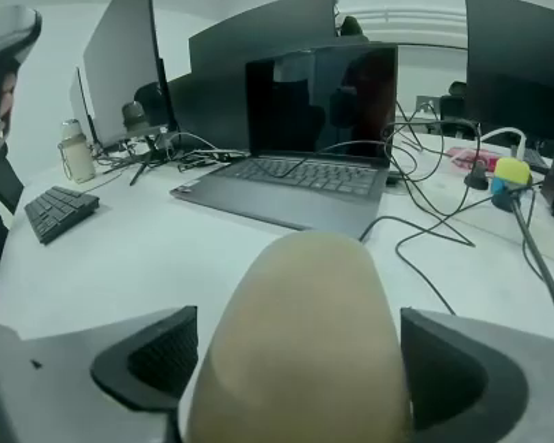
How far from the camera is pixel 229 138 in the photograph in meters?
0.548

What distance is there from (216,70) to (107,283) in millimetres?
551

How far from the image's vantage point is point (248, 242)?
21.4 cm

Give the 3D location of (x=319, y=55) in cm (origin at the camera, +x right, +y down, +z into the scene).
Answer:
(7.5, -31.1, 31.5)

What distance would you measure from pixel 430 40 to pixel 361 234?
3511mm

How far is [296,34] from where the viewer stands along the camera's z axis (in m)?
0.471

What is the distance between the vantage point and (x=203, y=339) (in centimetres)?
12.7

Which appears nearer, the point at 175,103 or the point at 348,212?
the point at 348,212

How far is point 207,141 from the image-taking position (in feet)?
1.939

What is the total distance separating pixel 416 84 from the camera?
221.4cm

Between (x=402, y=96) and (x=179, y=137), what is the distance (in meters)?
3.191

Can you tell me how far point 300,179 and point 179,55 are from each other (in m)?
3.533

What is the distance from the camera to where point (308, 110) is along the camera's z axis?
372mm

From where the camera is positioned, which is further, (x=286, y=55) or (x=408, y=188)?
(x=286, y=55)

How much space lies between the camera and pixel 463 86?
1317mm

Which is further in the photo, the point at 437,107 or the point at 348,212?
the point at 437,107

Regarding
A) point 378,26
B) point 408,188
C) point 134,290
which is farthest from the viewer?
point 378,26

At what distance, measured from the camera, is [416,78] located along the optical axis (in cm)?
217.8

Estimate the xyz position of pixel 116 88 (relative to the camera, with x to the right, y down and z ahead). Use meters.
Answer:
(-0.406, -0.324, 0.390)

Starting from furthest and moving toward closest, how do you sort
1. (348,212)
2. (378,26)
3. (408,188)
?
1. (378,26)
2. (408,188)
3. (348,212)

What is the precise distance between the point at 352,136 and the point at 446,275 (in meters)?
0.296

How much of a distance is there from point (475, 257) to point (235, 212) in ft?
0.898

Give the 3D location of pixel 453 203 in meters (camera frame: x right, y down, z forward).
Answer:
(0.250, -0.024, 0.234)
